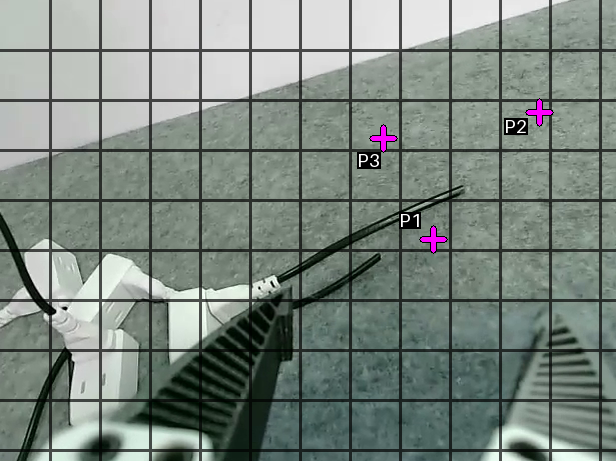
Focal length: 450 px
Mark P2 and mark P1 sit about 0.129 m from each other.
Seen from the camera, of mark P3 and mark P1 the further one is mark P3.
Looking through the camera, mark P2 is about 0.310 m away.
